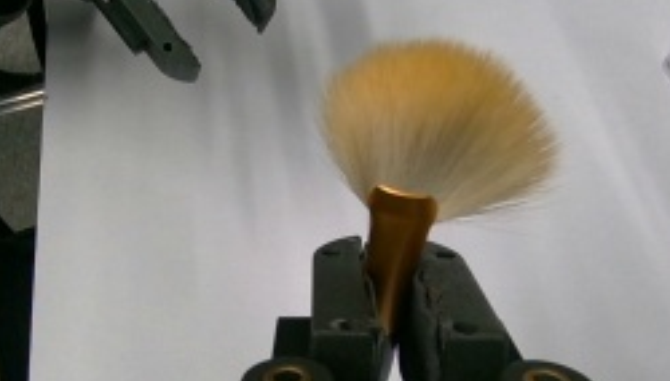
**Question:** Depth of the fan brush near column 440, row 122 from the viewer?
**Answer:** 82 mm

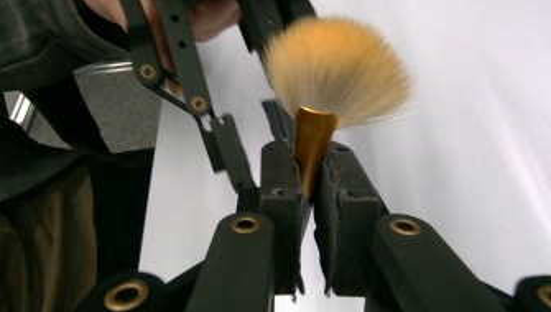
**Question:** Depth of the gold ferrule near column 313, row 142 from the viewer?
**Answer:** 88 mm

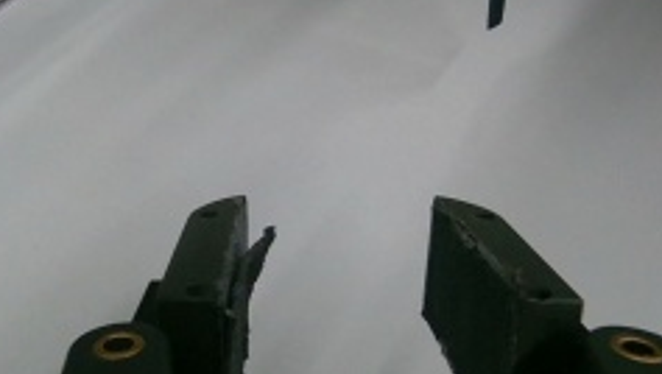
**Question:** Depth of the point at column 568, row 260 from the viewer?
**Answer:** 206 mm

